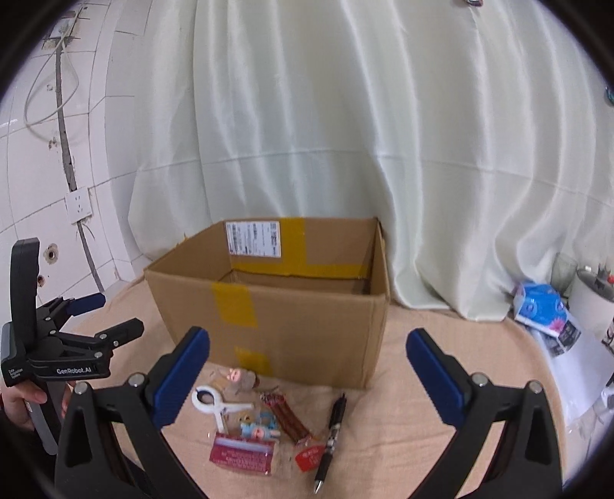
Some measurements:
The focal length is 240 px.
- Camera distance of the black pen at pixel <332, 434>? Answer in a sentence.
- The black pen at pixel <332, 434> sits 22.3 cm from the camera.
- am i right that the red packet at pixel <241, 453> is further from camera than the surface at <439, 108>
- no
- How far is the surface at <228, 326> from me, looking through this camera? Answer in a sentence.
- Along the camera's viewing axis, the surface at <228, 326> is 27.9 cm out.
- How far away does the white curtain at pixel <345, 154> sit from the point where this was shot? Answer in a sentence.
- The white curtain at pixel <345, 154> appears at a camera distance of 38.8 cm.
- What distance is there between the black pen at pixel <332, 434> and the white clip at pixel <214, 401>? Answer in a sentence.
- The 3D distance between the black pen at pixel <332, 434> and the white clip at pixel <214, 401> comes to 16.2 cm.
